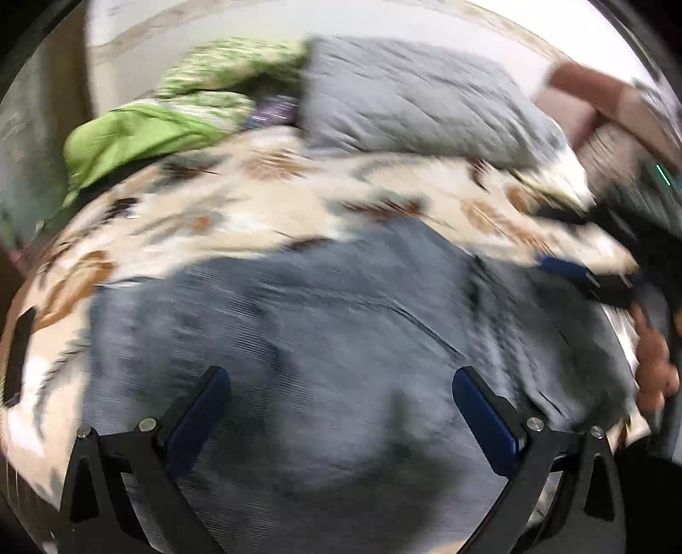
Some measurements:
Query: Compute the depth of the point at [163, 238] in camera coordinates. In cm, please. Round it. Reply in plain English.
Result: Measured from the camera, the point at [163, 238] is 26 cm away.
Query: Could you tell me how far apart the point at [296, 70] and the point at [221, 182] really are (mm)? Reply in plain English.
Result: The distance separating the point at [296, 70] and the point at [221, 182] is roughly 413 mm.
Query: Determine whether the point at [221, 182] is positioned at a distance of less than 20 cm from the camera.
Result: nope
